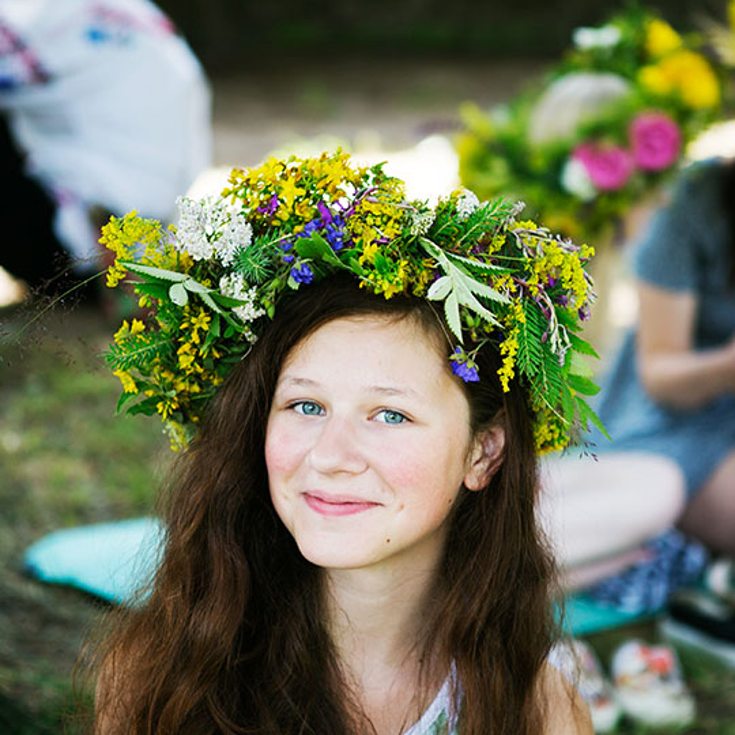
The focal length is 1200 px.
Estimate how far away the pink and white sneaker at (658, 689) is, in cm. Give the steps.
Edges: (653, 644), (653, 728)
Actual size across the line of sight ≈ 20.2 cm
Apparent size = 728 - 644 = 84 px
Distance = focal length · actual size / apparent size = 1200 · 20.2 / 84 = 288.6 cm
